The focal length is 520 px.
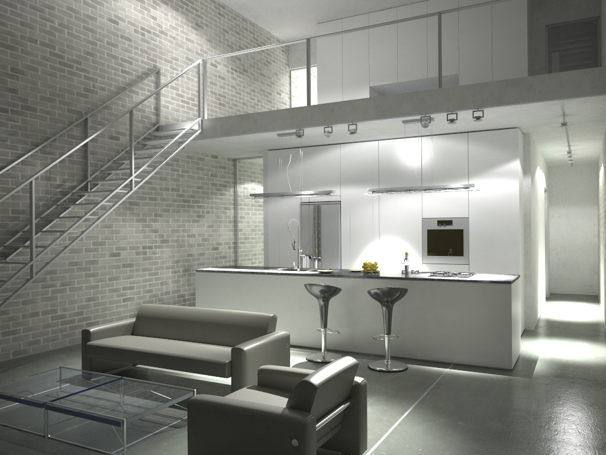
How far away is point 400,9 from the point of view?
10474mm

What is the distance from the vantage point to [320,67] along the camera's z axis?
11.3m

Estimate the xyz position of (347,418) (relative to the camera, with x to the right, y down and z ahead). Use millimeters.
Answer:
(305, 1303, 3584)

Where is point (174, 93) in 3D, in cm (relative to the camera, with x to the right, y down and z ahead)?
(-221, -231, 906)

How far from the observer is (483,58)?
31.9 ft

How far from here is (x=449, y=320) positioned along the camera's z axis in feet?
19.9

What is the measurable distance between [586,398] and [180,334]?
4048 mm

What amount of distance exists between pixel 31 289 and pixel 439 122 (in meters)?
5.77

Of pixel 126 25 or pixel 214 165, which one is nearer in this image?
pixel 126 25

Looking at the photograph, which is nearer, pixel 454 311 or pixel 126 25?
pixel 454 311

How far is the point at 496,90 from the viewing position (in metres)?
6.19

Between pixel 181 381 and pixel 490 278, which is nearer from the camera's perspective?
pixel 181 381

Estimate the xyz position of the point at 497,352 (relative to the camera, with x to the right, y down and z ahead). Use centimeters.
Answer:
(215, 139, 581)

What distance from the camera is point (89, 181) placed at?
24.1ft

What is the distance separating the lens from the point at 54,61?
6996mm

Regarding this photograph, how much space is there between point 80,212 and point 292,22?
6.44 m

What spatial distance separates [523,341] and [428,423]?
142 inches

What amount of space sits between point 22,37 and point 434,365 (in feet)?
21.1

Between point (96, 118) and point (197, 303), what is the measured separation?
306cm

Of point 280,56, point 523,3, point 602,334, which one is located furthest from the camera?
point 280,56

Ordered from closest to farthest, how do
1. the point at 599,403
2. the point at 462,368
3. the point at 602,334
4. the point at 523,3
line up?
1. the point at 599,403
2. the point at 462,368
3. the point at 602,334
4. the point at 523,3

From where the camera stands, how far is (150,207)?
853 centimetres

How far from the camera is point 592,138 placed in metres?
8.51
